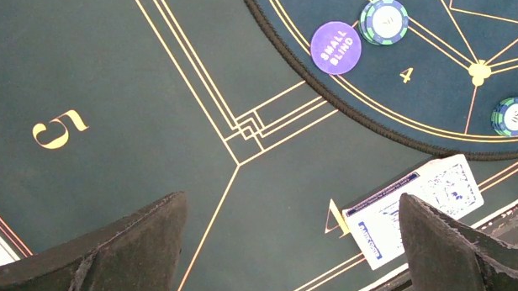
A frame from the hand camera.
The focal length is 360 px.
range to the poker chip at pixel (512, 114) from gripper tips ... 30.6 centimetres.
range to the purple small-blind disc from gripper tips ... 21.5 centimetres.
